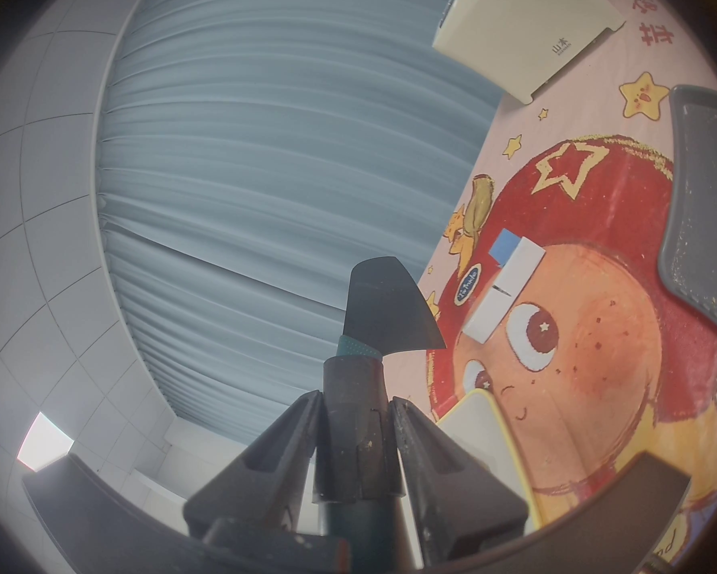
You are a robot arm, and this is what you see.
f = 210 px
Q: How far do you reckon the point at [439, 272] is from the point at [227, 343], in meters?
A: 1.449 meters.
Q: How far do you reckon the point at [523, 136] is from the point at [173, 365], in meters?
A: 2.582 meters.
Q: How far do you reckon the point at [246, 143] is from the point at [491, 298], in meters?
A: 0.998 meters.
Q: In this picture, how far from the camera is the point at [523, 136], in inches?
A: 8.0 inches.
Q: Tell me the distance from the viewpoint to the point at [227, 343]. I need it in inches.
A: 50.0 inches.
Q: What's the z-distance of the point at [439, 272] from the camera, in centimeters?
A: 37.2 centimeters.
